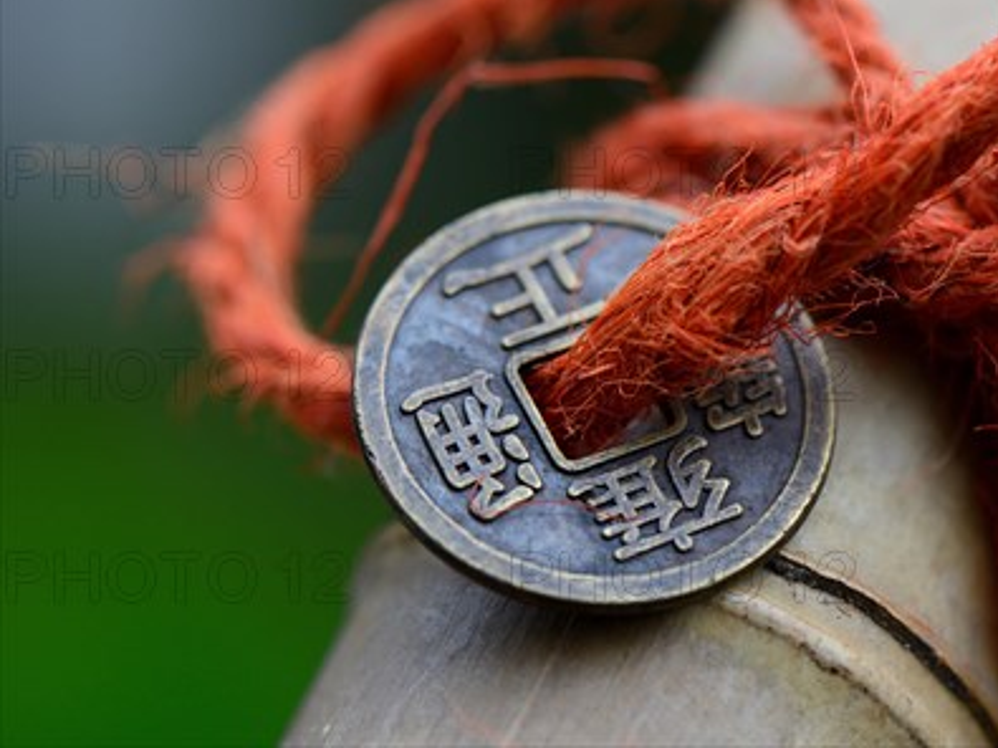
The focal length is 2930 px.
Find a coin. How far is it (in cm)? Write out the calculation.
Pixel: (506, 446)
Edge pixels: (375, 309), (789, 531)
Span in pixels = √((789 − 375)² + (531 − 309)²) = 470 px
Real span ≈ 2.3 cm
Depth = focal length × real span / span in pixels = 2930 × 2.3 / 470 = 14.3 cm
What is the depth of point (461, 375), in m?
0.145
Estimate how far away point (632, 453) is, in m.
0.143
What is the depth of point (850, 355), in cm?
15.0
